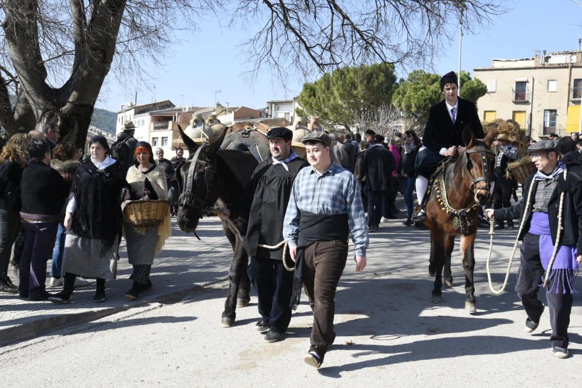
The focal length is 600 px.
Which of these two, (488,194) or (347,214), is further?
(488,194)

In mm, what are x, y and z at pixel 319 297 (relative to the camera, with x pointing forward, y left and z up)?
(5074, -242, -871)

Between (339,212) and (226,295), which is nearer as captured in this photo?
(339,212)

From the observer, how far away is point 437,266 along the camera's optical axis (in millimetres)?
7457

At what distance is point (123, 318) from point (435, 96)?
176 ft

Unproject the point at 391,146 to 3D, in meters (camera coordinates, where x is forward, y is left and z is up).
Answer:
(16.77, -2.80, 1.31)

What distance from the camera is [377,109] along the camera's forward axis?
55.3m

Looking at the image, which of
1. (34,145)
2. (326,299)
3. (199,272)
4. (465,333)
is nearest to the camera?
(326,299)

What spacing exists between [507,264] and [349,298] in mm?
3776

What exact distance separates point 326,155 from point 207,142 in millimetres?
1949

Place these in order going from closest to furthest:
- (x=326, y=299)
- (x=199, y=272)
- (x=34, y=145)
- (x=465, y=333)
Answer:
(x=326, y=299) → (x=465, y=333) → (x=34, y=145) → (x=199, y=272)

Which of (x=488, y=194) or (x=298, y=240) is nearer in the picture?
(x=298, y=240)

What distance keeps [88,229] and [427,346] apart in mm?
4176

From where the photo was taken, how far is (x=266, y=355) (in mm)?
5480

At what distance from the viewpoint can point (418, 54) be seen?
12203 millimetres

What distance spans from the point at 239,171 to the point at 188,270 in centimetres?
314

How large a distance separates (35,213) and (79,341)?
6.46ft

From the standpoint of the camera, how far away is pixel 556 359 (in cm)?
532

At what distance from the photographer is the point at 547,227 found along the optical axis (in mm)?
5586

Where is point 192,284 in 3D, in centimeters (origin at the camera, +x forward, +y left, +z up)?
(847, 138, -127)

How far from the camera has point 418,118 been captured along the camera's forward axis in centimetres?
5791

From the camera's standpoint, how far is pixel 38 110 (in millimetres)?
10539

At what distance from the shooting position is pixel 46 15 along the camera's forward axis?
961cm
